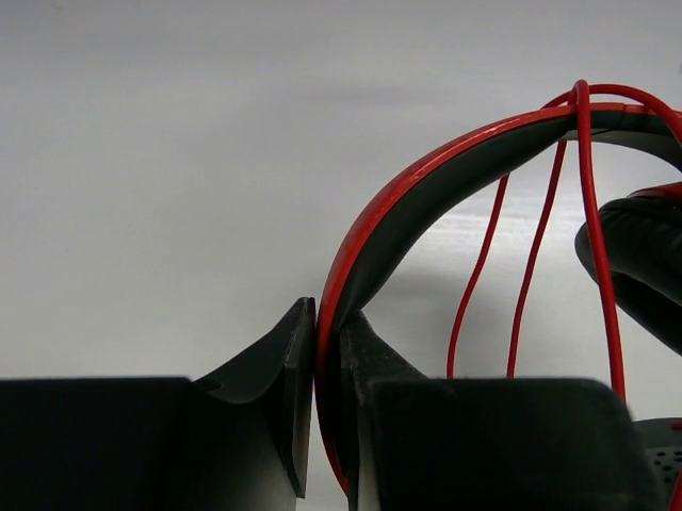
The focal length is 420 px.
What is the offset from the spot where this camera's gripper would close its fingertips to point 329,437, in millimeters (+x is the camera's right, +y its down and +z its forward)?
(2, 32, -36)

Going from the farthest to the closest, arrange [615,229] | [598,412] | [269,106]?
[269,106], [615,229], [598,412]

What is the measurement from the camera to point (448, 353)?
0.998ft

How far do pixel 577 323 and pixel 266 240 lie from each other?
237 mm

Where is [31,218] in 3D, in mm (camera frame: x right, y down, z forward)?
(-247, -34, 325)

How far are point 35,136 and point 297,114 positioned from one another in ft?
0.70

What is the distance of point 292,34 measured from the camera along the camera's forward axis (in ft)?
1.09

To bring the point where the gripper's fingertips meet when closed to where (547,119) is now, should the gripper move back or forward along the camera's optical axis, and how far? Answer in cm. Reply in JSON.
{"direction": "back", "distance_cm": 3.5}

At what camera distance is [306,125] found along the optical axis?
325 millimetres

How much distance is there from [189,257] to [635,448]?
32.0 cm

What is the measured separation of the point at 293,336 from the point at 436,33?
1.026 feet

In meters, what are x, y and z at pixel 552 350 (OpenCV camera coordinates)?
(0.152, 0.065, 0.301)

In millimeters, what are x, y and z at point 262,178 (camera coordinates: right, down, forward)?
(-63, -64, 322)

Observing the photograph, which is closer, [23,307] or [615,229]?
[615,229]

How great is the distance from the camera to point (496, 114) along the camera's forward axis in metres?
0.32

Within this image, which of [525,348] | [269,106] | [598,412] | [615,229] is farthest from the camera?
[269,106]

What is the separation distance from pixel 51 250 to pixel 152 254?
0.267ft

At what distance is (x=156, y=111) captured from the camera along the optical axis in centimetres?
33.0

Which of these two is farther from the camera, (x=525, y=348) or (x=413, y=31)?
(x=413, y=31)

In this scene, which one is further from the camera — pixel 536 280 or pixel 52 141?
pixel 52 141

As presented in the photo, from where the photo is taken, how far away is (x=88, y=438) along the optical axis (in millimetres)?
31

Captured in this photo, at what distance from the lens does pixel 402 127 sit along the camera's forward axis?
0.32 meters

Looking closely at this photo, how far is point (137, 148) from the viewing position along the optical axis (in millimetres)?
328

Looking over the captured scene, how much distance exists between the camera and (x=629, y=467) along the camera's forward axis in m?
0.03

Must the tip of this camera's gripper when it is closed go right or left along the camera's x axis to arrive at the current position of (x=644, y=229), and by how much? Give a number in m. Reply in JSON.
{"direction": "right", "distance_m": 0.102}

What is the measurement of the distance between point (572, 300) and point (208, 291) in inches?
10.67

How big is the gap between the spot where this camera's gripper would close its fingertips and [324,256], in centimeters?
16.6
